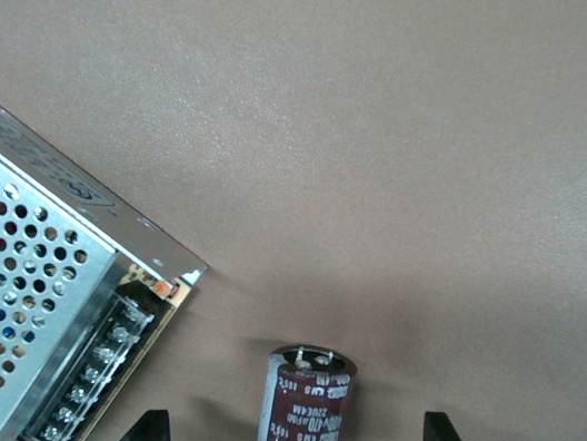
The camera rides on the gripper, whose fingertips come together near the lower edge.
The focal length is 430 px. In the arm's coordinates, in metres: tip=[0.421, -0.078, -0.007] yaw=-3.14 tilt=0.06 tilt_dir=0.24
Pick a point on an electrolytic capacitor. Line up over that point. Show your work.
Electrolytic capacitor: at (301, 427)
Spot straight below the gripper: (296, 435)
Error right in the image ~ 0.005 m
Error up in the image ~ 0.015 m
Image right, in the arm's axes = (cos(yaw), sin(yaw)) = (cos(-3.14), sin(-3.14)) = (-1.000, -0.002)
Image up, in the arm's axes = (-sin(yaw), cos(yaw)) = (0.002, -1.000)
Move = error right * image right + error up * image up = 0.005 * (-1.000, -0.002) + 0.015 * (0.002, -1.000) = (-0.005, -0.015) m
Target = tip + move = (0.421, -0.078) + (-0.005, -0.015) = (0.416, -0.093) m
Length of the move = sqrt((-0.005)**2 + (-0.015)**2) = 0.016 m
Lined up before moving (within 0.02 m)? 0.016 < 0.02, so yes
